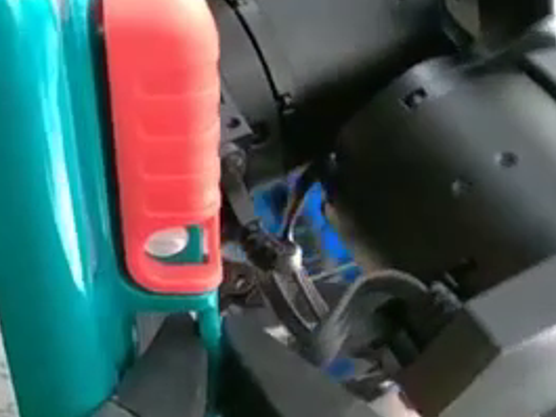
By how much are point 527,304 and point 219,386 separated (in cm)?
7.3

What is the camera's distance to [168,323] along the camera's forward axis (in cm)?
9.4

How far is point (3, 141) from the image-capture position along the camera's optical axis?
0.206 feet

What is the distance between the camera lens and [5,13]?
0.06 metres

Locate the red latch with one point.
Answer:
[158,130]

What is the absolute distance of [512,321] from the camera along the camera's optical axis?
0.14 meters

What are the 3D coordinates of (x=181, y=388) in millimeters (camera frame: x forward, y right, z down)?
(77, -11, 21)

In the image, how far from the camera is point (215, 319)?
94 millimetres

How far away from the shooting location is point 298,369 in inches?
3.34

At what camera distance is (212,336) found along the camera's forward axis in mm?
95

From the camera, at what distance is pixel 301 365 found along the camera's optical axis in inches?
3.41

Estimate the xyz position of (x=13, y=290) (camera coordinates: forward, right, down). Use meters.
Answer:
(0.070, -0.029, 0.009)
